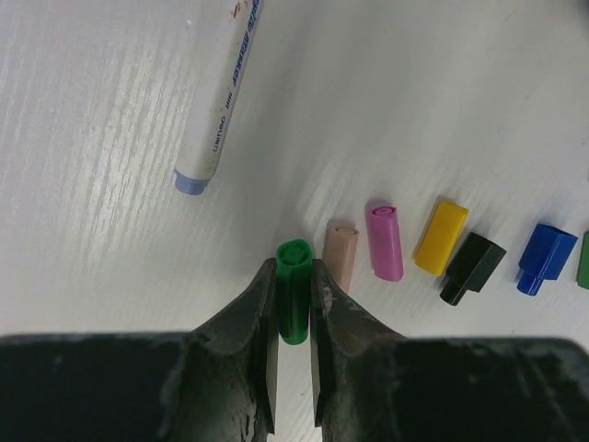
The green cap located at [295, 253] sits 1.8 cm from the gripper's fingertips.
